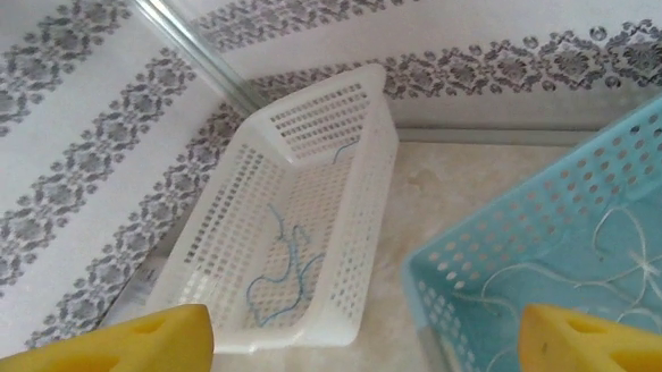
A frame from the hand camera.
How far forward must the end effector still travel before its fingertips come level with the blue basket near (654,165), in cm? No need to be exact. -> about 25 centimetres
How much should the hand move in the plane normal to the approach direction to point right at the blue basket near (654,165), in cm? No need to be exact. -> right: 23 centimetres, down: 9 centimetres
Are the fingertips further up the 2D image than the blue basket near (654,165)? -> no
